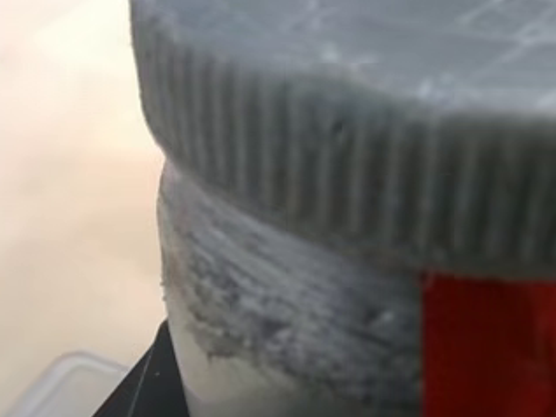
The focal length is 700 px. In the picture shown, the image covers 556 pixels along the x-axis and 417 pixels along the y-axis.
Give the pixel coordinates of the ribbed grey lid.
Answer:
(481, 49)

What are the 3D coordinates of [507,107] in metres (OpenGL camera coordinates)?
(0.015, 0.007, -0.045)

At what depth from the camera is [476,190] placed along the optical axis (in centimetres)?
4.7

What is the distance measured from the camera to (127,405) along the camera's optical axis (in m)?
0.07

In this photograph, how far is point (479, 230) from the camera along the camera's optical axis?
0.05m

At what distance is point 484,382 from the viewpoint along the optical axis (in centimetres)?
5.4

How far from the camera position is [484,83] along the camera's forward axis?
0.05 m

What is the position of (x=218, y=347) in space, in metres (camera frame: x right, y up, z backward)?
(-0.005, -0.011, -0.057)

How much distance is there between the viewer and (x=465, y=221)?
0.160 ft

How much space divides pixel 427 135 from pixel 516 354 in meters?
0.02

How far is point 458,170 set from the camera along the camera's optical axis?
0.05m

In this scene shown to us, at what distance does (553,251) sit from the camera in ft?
0.16

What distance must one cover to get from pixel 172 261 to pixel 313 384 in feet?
0.05
